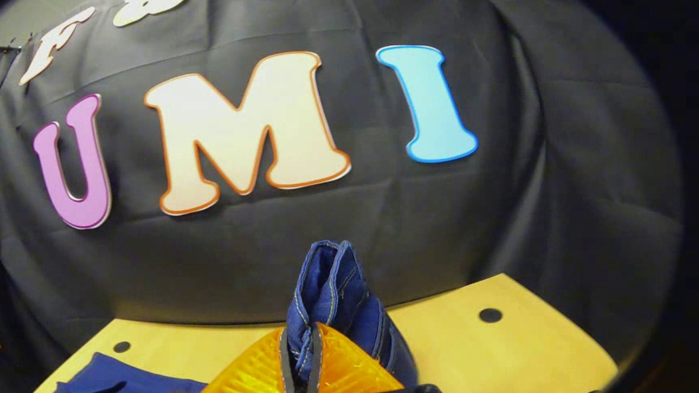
How far is point [380, 284] from me, looking through this camera? -> 0.52m
How far is point [250, 249] from me, looking through this camera? -> 0.45m
How far is point [412, 290] from me, looking through this camera? -> 0.54m
How far is point [295, 233] from me, looking through this camera? -> 0.46m
